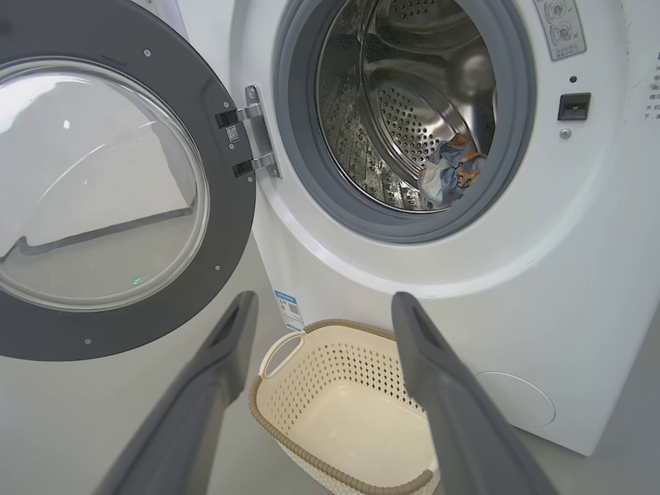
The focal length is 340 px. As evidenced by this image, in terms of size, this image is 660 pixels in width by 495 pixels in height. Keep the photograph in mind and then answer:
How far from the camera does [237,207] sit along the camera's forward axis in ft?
1.65

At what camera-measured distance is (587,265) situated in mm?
319

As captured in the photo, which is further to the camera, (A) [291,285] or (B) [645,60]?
(A) [291,285]

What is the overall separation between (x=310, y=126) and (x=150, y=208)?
0.25 m

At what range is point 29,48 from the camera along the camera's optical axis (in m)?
0.31

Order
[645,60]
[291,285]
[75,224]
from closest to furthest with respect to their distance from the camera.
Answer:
[645,60] < [75,224] < [291,285]

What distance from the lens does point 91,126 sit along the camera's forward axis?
353 mm

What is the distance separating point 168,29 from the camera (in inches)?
15.17

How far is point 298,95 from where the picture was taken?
0.47 meters

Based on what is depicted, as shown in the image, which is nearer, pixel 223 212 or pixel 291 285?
pixel 223 212

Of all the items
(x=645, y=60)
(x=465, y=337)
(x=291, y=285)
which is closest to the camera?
(x=645, y=60)

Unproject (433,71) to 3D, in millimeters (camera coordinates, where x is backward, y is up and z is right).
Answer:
(-655, 338, 199)

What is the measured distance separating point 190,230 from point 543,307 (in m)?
0.44

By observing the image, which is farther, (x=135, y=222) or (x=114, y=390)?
(x=114, y=390)

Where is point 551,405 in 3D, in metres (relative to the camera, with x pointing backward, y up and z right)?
(-0.423, -0.195, 0.273)

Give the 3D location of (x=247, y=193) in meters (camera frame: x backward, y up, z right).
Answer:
(-0.514, 0.082, -0.124)

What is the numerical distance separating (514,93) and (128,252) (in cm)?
45.1

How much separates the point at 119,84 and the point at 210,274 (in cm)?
26.9

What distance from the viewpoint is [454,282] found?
0.44m

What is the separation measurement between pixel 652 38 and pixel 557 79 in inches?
2.50

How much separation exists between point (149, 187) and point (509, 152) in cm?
40.1

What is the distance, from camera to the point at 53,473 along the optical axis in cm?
56.0

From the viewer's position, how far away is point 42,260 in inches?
14.11
